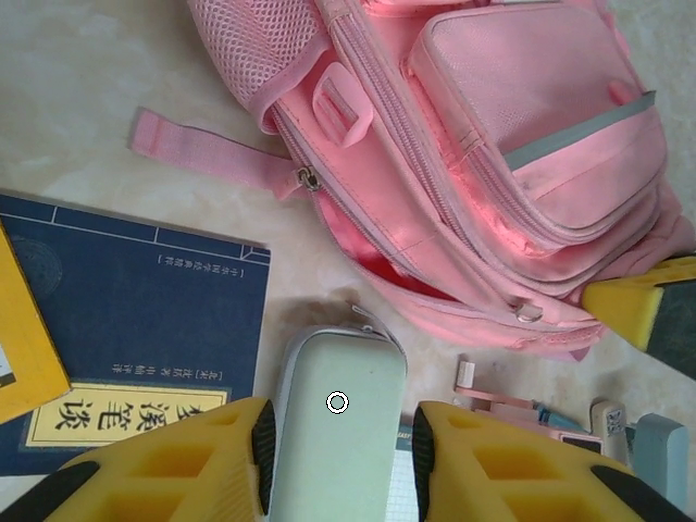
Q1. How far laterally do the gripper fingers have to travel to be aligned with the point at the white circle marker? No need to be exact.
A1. left 3 mm

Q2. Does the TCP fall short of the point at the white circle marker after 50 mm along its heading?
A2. yes

